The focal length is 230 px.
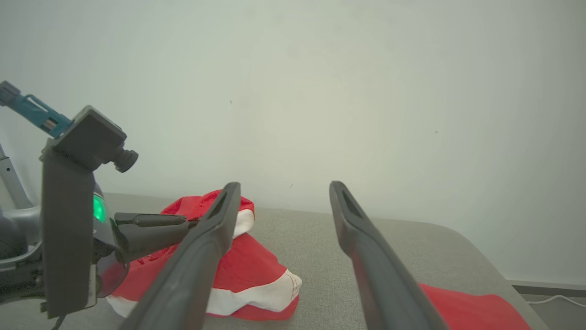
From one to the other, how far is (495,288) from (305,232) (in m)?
0.334

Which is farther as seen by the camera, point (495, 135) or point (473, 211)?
point (473, 211)

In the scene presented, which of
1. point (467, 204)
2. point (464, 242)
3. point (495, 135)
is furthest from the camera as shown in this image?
point (467, 204)

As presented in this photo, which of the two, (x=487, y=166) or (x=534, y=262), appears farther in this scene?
(x=534, y=262)

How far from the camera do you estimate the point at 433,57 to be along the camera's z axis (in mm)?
528

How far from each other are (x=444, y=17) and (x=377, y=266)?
2.146 ft

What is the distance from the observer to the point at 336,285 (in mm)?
336

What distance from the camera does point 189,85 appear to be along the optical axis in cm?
62.0

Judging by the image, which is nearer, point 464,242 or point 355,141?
point 464,242

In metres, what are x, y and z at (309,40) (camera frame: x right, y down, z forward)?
(0.042, -0.303, 0.549)

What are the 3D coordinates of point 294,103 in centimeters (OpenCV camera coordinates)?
(0.5, -16.0, 60.1)

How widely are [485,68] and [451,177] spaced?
0.920 ft

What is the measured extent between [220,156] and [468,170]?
0.698 metres

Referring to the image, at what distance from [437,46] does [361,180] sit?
0.379 meters

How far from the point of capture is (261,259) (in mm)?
248

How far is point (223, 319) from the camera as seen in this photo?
0.283m

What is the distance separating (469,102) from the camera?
0.548m

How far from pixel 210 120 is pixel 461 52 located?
663 millimetres

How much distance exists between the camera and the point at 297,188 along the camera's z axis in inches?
26.84

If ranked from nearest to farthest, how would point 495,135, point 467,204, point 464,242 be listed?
1. point 464,242
2. point 495,135
3. point 467,204

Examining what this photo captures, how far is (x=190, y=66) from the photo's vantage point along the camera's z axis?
1.978ft

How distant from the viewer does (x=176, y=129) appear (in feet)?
2.187

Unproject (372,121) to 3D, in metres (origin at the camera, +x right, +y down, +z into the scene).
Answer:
(0.211, -0.111, 0.591)
